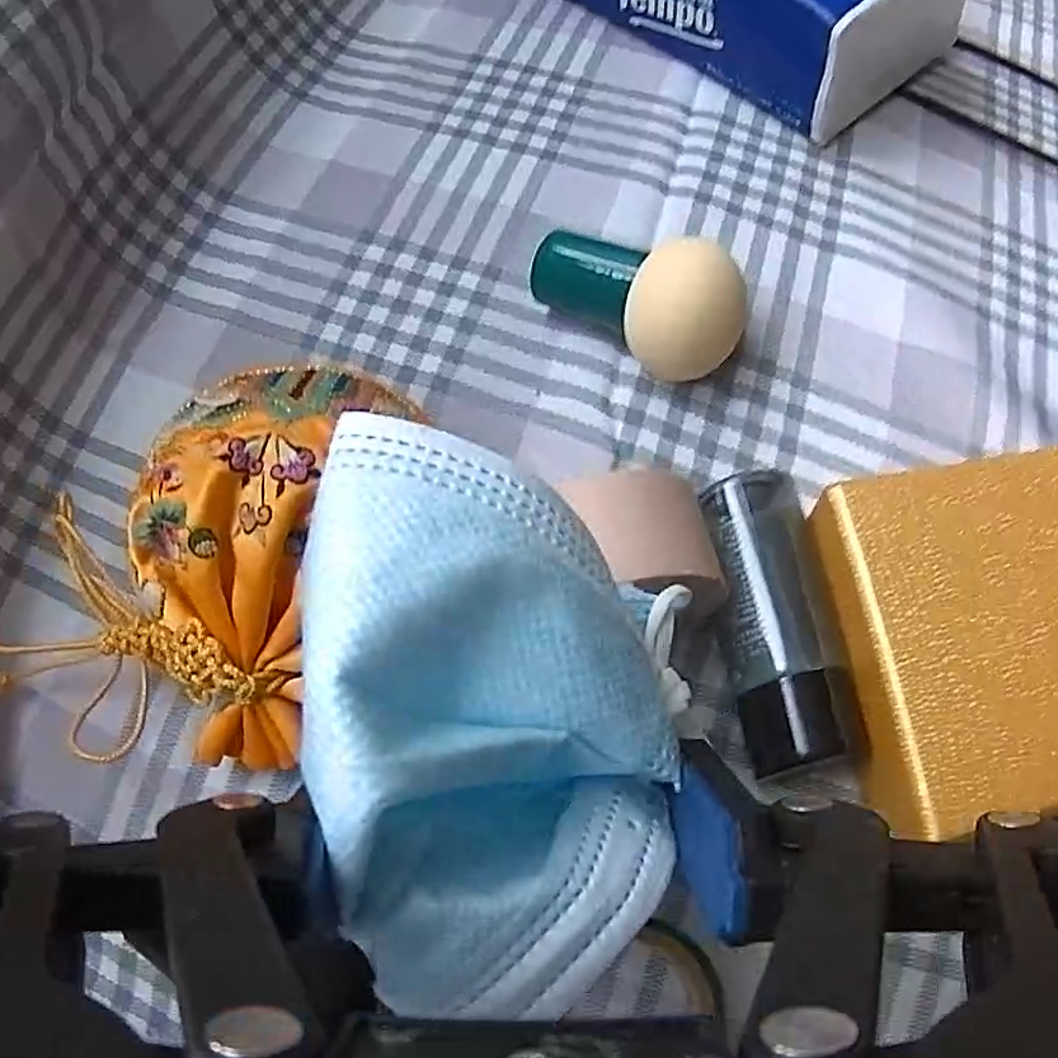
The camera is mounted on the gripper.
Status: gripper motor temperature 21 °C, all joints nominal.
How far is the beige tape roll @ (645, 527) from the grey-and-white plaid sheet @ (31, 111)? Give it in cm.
About 20.5 cm

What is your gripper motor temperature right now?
My gripper motor temperature is 21 °C.

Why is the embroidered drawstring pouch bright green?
It isn't; the pouch is mostly orange.

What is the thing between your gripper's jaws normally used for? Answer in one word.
Protection

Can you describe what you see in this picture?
A gripper holds a light blue item over a checked cloth scattered with small objects, including a decorated pouch, a pale rounded object, a green cylinder and some boxes.

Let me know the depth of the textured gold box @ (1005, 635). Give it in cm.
About 19.3 cm

